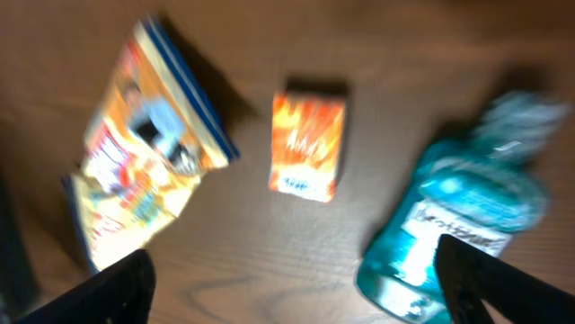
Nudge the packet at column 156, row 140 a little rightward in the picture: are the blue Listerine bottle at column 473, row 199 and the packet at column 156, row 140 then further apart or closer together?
closer together
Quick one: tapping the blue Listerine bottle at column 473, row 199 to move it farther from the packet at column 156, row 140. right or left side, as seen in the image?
left
